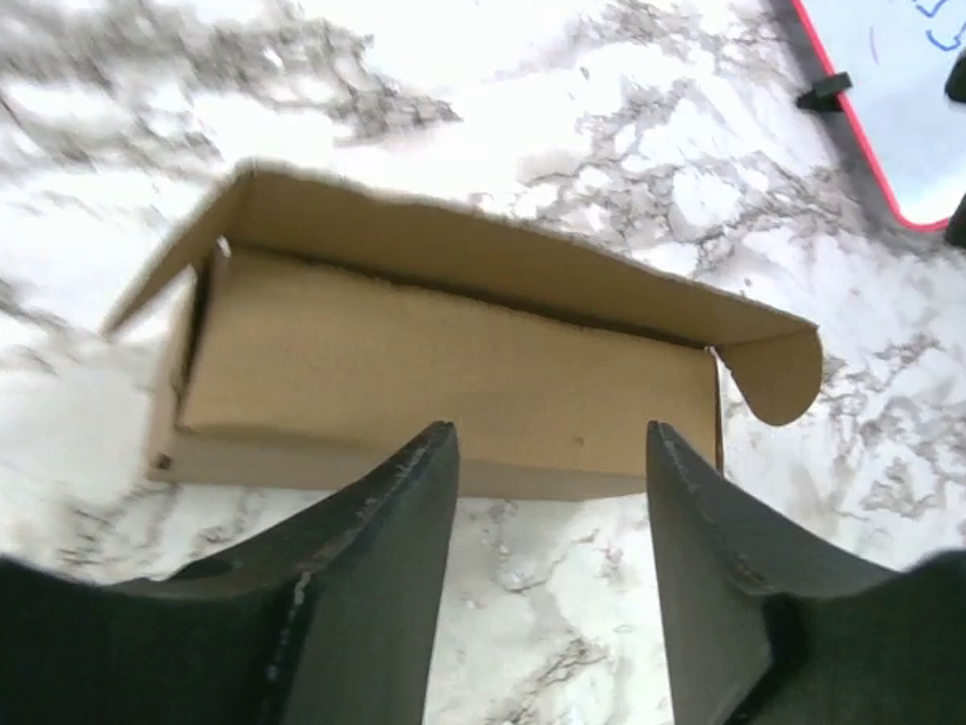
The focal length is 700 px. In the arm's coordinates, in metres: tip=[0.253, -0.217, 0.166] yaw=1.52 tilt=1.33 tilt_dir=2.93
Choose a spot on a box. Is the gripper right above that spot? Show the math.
Box: at (395, 312)
Spot straight below the gripper: (348, 531)
Error right in the picture ≈ -0.020 m (measured parallel to the ground, though from here the point appears right of the landing spot)
Error up in the picture ≈ 0.046 m
Picture right, in the arm's axes = (cos(yaw), sin(yaw)) = (cos(1.52), sin(1.52)) = (0.051, 0.999)
Picture up, in the arm's axes = (-sin(yaw), cos(yaw)) = (-0.999, 0.051)
Move = error right × picture right + error up × picture up = -0.020 × (0.051, 0.999) + 0.046 × (-0.999, 0.051) = (-0.047, -0.018) m
Goal = tip + move = (0.253, -0.217) + (-0.047, -0.018) = (0.206, -0.235) m
Length of the move = √((-0.047)² + (-0.018)²) = 0.050 m
Lined up (within 0.02 m)? 0.050 ≥ 0.02, so no
